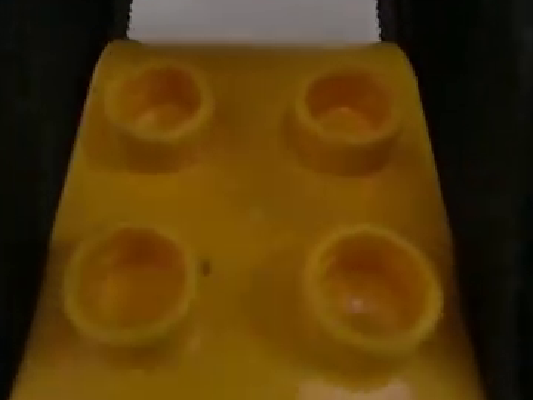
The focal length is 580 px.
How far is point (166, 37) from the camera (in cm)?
15.9
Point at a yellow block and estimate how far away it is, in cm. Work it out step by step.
Position in the image: (249, 316)
Edges: (49, 260), (452, 260)
Size in the image = 452 - 49 = 403 px
Physical size ≈ 3.2 cm
Depth = focal length × physical size / size in the image = 580 × 3.2 / 403 = 4.6 cm
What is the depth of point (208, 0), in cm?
16.8
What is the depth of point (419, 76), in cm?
6.5
